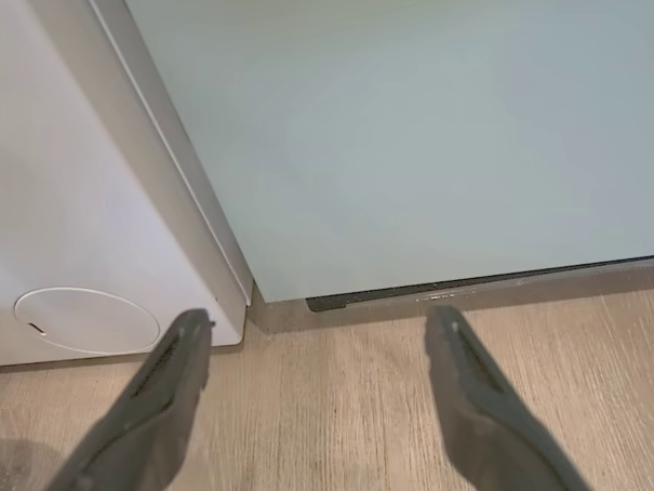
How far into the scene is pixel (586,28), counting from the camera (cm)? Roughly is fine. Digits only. 24
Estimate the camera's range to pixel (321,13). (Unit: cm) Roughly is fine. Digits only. 22
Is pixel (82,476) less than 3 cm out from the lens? Nope.
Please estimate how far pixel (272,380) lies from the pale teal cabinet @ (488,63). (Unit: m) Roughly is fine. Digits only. 0.32
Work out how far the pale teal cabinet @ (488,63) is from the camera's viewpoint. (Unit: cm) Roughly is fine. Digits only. 25
